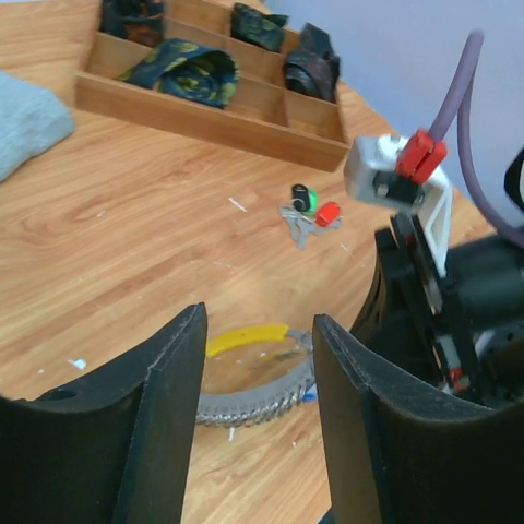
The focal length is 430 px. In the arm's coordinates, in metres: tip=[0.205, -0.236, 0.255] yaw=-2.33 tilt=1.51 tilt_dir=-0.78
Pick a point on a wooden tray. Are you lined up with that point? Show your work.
Wooden tray: pixel (299, 141)
Spot straight below the gripper: (156, 461)
Offset right in the picture ≈ 0.116 m
Offset up in the picture ≈ 0.388 m
Picture right, in the arm's axes = (cos(yaw), sin(yaw)) = (cos(-2.33), sin(-2.33)) = (-0.688, -0.725)
Picture up, in the arm's axes = (-sin(yaw), cos(yaw)) = (0.725, -0.688)
Move = offset right * picture right + offset up * picture up = 0.116 * (-0.688, -0.725) + 0.388 * (0.725, -0.688) = (0.201, -0.351) m
New position = tip + move = (0.205, -0.236) + (0.201, -0.351) = (0.406, -0.587) m
Distance to move = sqrt(0.201^2 + (-0.351)^2) = 0.404 m
Lined up (within 0.02 m)? 0.404 >= 0.02, so no
